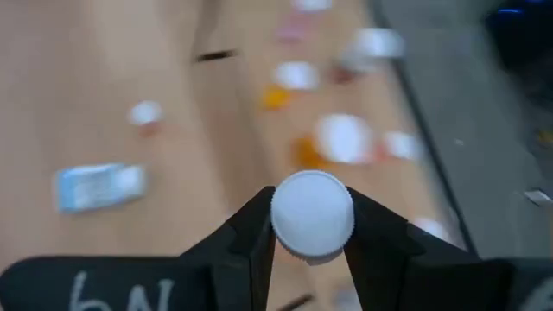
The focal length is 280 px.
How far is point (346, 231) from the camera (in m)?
0.086
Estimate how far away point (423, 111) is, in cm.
167.6
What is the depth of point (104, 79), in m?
0.375
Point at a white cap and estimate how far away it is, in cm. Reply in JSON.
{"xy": [311, 214], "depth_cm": 8.8}
